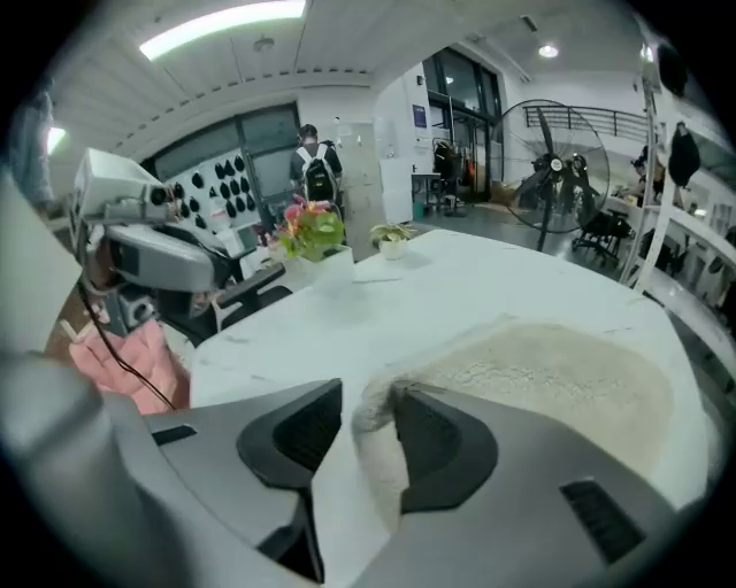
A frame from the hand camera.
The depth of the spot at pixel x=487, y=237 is 6 ft.
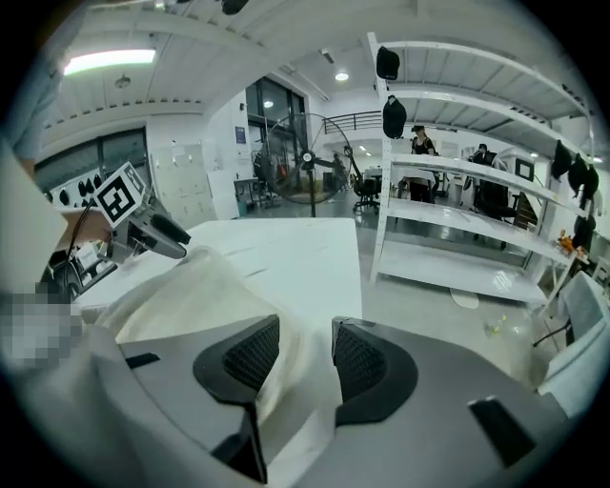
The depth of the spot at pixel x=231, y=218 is 9 ft.
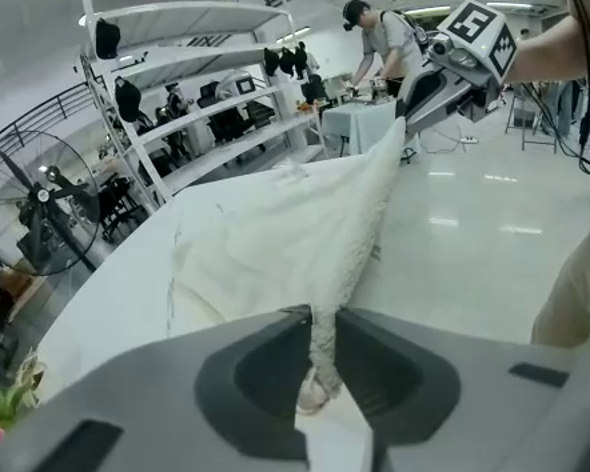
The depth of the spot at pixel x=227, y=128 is 8 ft.
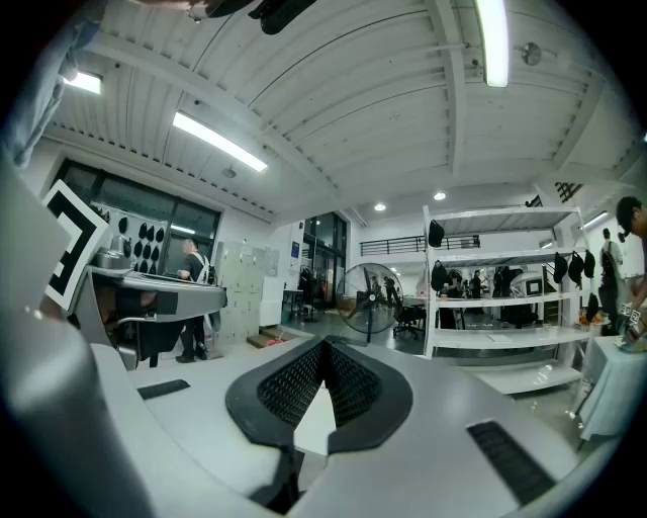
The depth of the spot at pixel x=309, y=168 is 7 ft.
